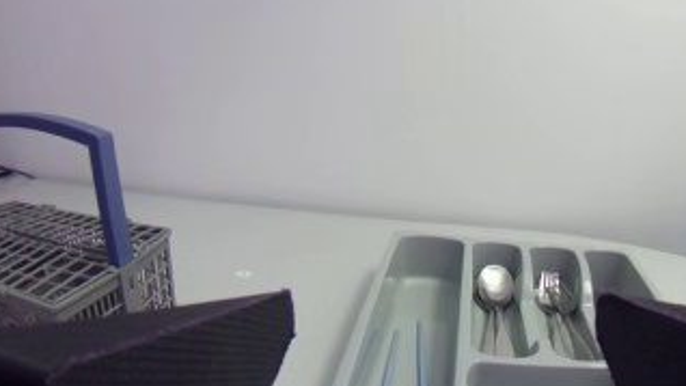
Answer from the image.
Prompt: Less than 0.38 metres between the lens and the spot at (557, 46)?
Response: no

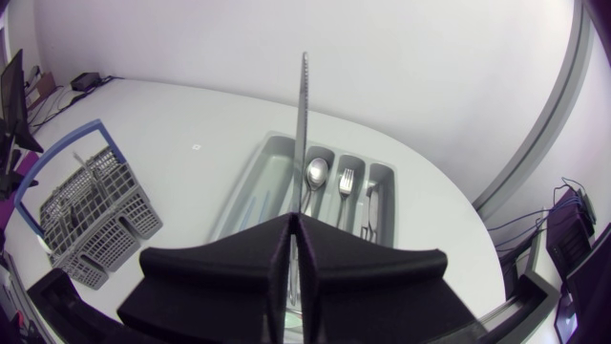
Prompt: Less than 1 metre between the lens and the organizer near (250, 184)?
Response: yes

